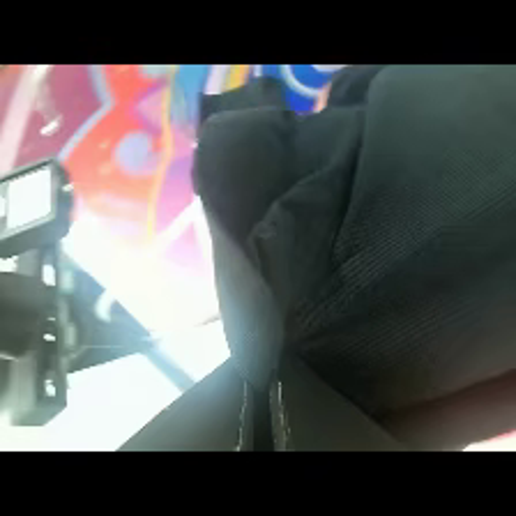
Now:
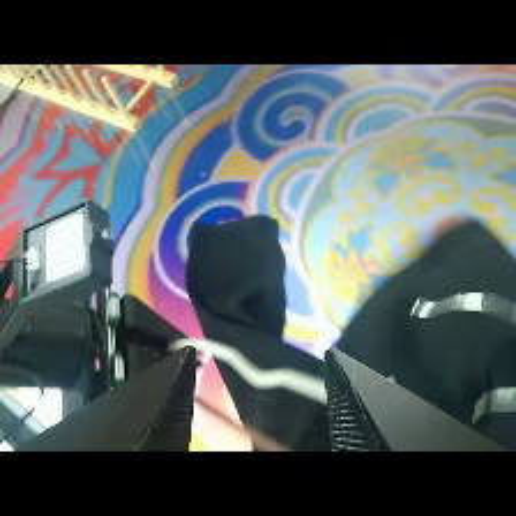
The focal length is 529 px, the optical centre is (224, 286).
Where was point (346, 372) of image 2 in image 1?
on the gripper
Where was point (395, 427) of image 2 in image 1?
on the gripper
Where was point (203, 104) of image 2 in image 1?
out of view
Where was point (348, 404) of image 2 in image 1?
on the gripper
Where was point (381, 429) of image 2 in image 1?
on the gripper
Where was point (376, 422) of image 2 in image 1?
on the gripper
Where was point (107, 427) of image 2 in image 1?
on the gripper
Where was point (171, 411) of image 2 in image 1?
on the gripper
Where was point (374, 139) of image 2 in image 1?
out of view
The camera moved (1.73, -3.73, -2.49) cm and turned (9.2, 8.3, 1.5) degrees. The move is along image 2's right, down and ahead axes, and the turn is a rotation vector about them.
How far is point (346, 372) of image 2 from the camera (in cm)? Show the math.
Same point in image 1: it moves with the camera, so can't triangulate
Estimated depth: about 14.2 cm
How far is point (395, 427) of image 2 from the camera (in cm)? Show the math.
Same point in image 1: it moves with the camera, so can't triangulate
Estimated depth: about 11.0 cm
